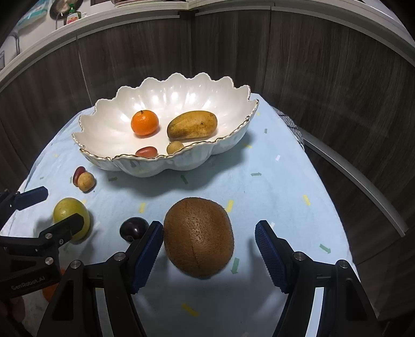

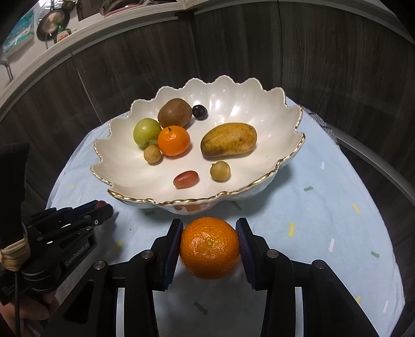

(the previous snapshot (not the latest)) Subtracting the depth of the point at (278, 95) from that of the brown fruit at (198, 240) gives -11.3 inches.
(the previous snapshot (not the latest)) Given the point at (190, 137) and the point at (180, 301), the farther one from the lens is the point at (190, 137).
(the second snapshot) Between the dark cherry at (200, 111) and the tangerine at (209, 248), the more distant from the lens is the dark cherry.
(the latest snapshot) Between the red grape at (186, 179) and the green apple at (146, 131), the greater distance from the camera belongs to the green apple.
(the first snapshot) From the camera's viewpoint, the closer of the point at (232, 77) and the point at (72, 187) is the point at (72, 187).
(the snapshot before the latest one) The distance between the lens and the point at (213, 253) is 4.0 inches.
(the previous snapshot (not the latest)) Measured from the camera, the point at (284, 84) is 14.0 inches away.
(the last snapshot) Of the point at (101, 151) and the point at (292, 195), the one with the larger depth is the point at (101, 151).
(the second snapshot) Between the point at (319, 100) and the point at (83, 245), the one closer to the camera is the point at (83, 245).
